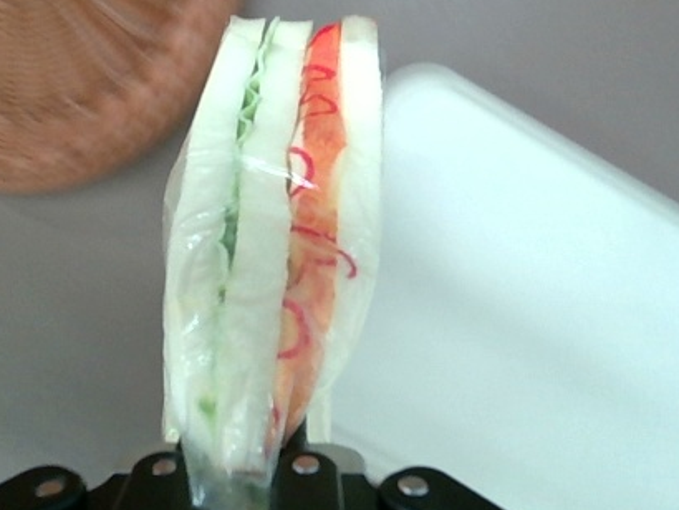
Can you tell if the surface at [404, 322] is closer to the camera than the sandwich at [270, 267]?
No.
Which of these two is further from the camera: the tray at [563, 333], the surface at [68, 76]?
The farther one is the tray at [563, 333].
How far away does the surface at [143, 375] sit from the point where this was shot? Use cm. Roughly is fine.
The depth is 46 centimeters.
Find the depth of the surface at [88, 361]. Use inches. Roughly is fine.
18 inches.
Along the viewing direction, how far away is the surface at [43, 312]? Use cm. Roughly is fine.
45 centimeters, roughly.
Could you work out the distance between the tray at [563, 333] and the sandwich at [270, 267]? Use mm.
About 352 millimeters.
